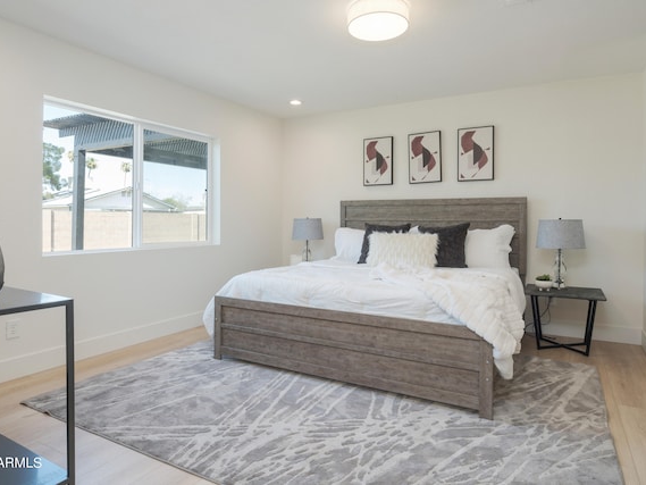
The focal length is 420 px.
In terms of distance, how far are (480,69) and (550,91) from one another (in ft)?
2.76

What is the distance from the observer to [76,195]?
3.28 meters

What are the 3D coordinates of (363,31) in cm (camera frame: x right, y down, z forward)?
(24, -126, 248)

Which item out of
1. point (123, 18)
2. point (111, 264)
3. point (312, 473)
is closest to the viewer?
point (312, 473)

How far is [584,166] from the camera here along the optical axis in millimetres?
3753

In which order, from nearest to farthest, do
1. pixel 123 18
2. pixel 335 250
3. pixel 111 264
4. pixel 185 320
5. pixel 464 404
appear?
pixel 464 404
pixel 123 18
pixel 111 264
pixel 185 320
pixel 335 250

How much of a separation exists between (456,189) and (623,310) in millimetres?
1828

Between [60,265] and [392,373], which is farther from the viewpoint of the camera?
[60,265]

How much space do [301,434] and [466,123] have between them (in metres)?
3.43

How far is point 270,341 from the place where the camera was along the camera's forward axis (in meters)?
2.92

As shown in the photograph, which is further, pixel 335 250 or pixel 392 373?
pixel 335 250

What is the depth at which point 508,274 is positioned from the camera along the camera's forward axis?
3.27 meters

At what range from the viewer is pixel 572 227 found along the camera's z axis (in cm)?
342

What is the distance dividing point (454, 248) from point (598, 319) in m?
1.48

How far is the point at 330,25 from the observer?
2.77m

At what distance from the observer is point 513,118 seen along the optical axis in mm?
4017

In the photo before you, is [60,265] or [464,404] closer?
[464,404]

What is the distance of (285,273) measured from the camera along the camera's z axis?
3.16 meters

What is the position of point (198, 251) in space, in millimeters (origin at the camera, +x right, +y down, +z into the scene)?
(-1268, 93, 4217)

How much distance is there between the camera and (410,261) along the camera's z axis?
3.50m

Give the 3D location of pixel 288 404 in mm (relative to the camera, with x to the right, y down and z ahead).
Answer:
(-196, 936, 2393)

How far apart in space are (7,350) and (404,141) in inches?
155

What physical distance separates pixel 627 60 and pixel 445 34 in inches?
64.3
